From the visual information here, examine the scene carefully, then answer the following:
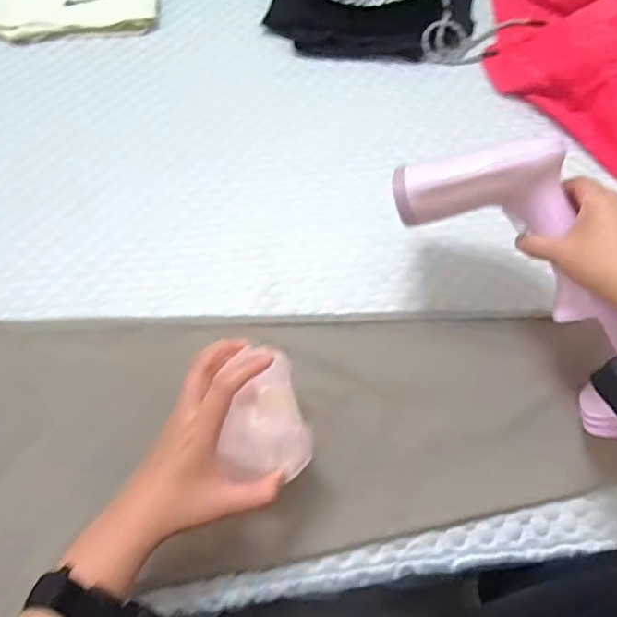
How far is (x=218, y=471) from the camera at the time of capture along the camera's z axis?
1.296ft

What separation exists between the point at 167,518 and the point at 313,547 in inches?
5.80

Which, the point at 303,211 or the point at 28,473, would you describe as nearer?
the point at 28,473

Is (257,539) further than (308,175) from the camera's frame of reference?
No

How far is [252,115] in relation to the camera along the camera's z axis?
67.7cm

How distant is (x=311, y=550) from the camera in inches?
18.73

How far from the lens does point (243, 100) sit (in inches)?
26.93

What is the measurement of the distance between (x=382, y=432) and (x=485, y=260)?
213 millimetres

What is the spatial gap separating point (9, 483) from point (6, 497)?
1.1cm

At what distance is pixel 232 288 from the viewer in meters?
0.571

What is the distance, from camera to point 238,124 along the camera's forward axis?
0.670 m

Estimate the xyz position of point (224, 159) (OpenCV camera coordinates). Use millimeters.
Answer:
(-97, -173, 644)

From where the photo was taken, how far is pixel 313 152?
2.162ft

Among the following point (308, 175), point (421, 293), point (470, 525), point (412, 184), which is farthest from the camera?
point (308, 175)

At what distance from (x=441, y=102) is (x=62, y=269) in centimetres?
48.6

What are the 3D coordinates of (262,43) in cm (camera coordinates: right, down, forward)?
(-6.1, -35.3, 73.4)

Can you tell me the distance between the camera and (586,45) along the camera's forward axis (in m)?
0.655

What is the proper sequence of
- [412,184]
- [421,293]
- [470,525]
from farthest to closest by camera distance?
1. [421,293]
2. [470,525]
3. [412,184]

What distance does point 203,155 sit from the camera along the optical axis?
64.3cm

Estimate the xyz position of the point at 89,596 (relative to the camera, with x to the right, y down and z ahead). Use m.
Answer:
(-0.132, 0.171, 0.349)

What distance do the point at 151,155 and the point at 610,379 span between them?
511 millimetres

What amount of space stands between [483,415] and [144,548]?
12.17 inches
